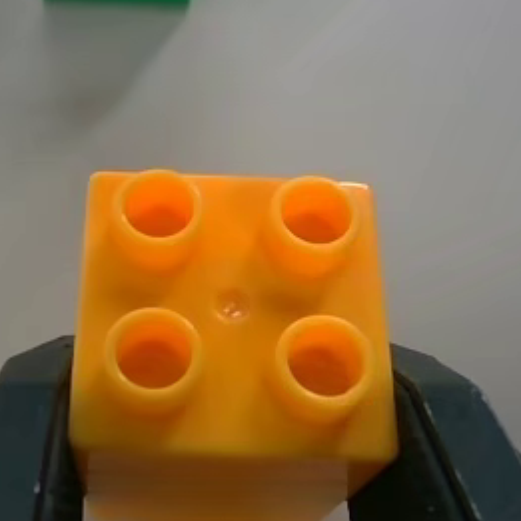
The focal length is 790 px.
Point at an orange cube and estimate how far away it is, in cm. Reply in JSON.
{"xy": [234, 352], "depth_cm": 8.0}
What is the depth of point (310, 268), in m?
0.082
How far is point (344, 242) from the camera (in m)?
0.080
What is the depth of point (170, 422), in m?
0.077
